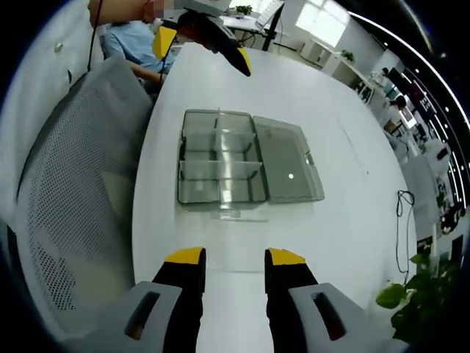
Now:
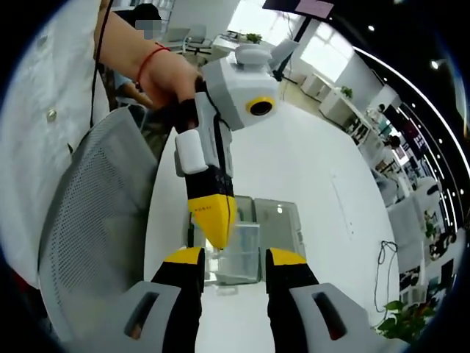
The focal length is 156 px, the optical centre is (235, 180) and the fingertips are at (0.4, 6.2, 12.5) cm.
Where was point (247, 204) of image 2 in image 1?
[245, 122]
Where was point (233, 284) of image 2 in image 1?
[235, 205]
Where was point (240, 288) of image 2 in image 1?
[242, 212]
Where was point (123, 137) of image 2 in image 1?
[117, 83]
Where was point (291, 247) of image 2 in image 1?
[300, 169]
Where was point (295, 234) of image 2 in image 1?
[304, 157]
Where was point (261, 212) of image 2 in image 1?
[262, 132]
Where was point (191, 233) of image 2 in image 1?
[183, 147]
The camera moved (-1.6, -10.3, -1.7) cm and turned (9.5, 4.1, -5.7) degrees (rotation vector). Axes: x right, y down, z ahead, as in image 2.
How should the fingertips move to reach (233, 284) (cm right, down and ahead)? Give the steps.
Same point in image 1: (235, 205)
Lens distortion: too large to triangulate
Depth by eye ≈ 20.3 cm
Right of the camera ≈ -0.4 cm
Down from the camera ≈ 16.2 cm
Offset = (right, down, depth) - fingertips = (-0.4, 16.2, 20.3) - (0.4, 6.2, 12.5) = (-0.8, 10.0, 7.8) cm
Between the fingers? no
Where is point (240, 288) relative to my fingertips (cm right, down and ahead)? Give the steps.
Same point in image 1: (242, 212)
Lens distortion: too large to triangulate
Depth by eye ≈ 23.6 cm
Right of the camera ≈ 0.9 cm
Down from the camera ≈ 19.9 cm
Offset = (right, down, depth) - fingertips = (0.9, 19.9, 23.6) - (0.4, 6.2, 12.5) = (0.5, 13.7, 11.1) cm
Between the fingers? no
